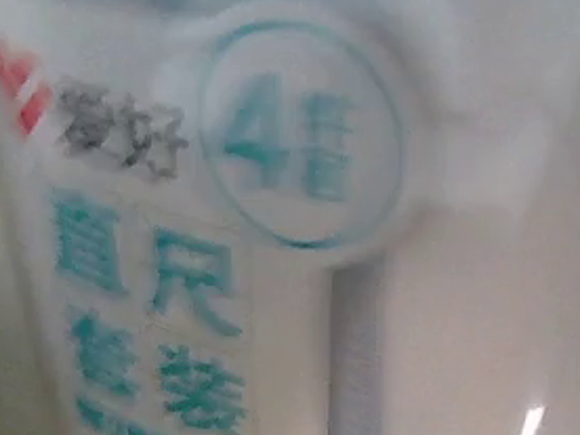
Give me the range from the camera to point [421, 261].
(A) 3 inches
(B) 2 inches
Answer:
(A) 3 inches
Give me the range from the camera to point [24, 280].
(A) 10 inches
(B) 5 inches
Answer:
(B) 5 inches
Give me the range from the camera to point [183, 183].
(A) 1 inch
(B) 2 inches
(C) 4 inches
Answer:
(C) 4 inches
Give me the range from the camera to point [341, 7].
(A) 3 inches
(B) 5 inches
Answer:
(A) 3 inches
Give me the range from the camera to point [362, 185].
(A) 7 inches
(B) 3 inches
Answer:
(B) 3 inches
